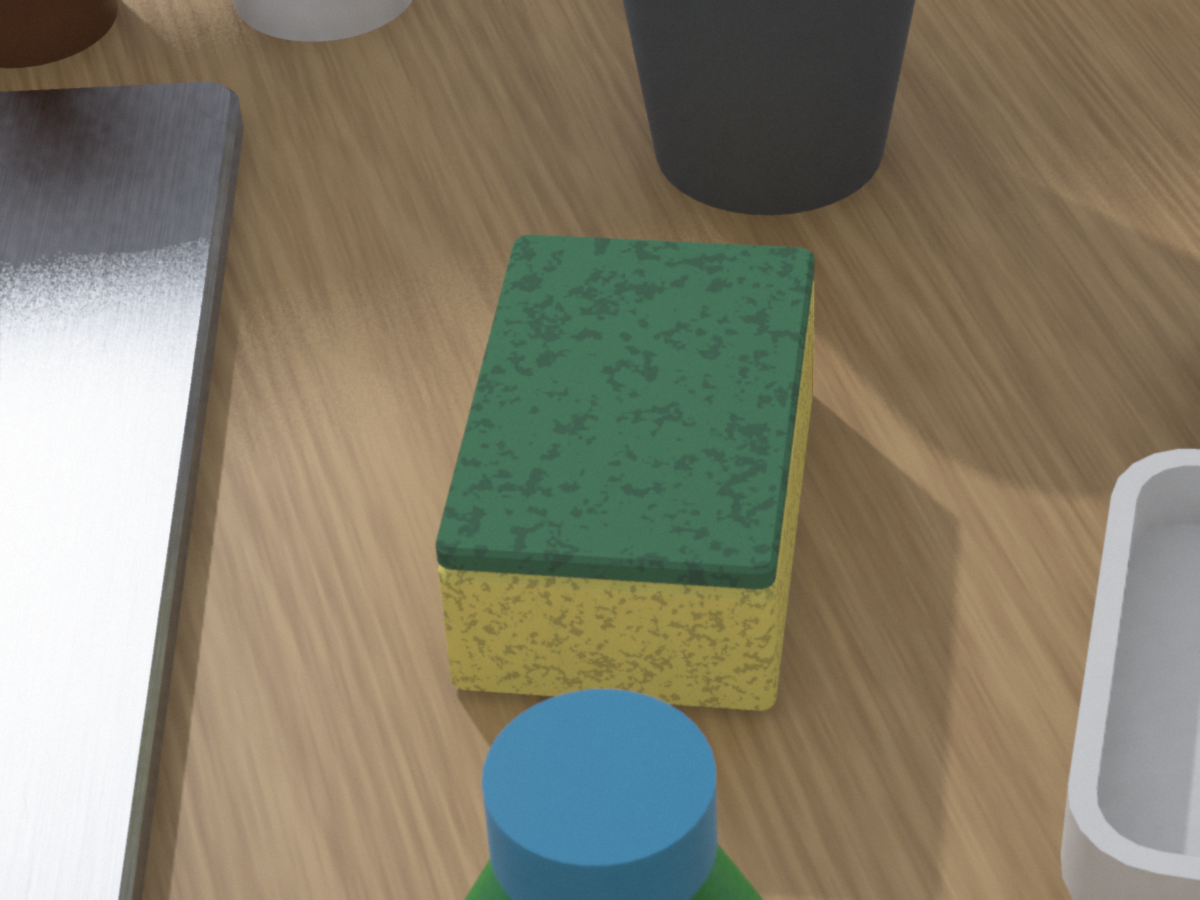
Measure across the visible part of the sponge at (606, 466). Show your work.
Physical size ~ 7.2 cm
Endpoints: (458, 456), (801, 480)
Apparent size = sqrt((801 - 458)**2 + (480 - 456)**2) = 344 px
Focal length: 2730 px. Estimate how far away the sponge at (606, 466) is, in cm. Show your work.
Depth = focal length * physical size / apparent size = 2730 * 7.2 / 344 = 57.1 cm
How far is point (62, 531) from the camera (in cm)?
56.6
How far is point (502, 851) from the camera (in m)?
0.346
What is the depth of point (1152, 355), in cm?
61.1
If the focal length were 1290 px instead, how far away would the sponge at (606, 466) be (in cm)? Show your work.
Depth = focal length * physical size / apparent size = 1290 * 7.2 / 344 = 27.0 cm
